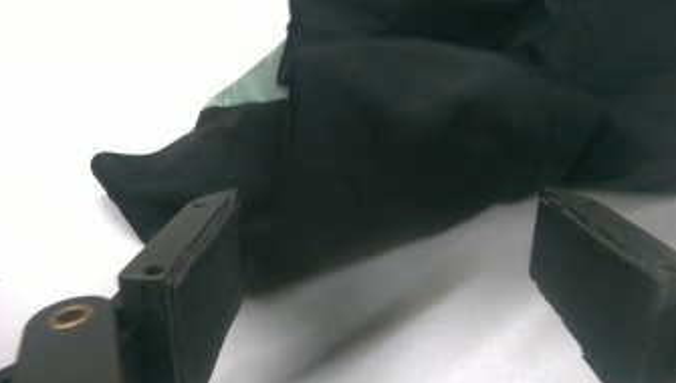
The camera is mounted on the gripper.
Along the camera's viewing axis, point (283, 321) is 0.137 m out.
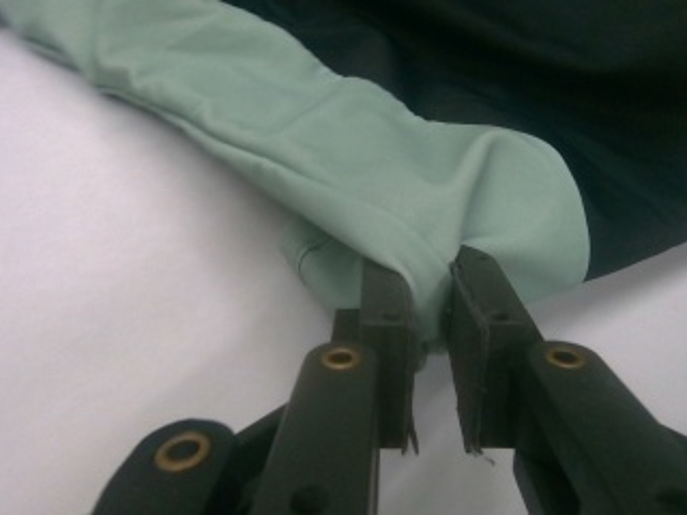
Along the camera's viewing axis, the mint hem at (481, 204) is 0.118 m out.
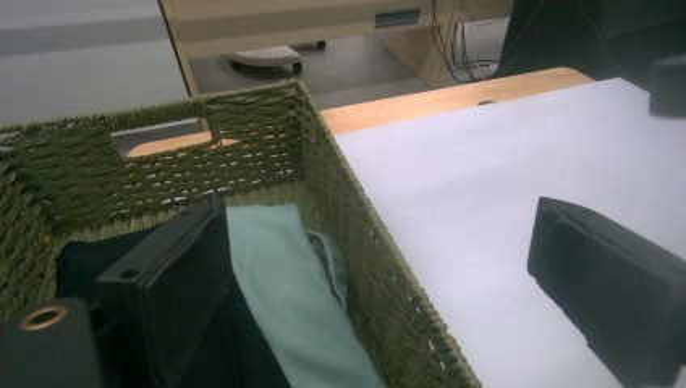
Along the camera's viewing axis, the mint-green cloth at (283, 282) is 0.237 m out.
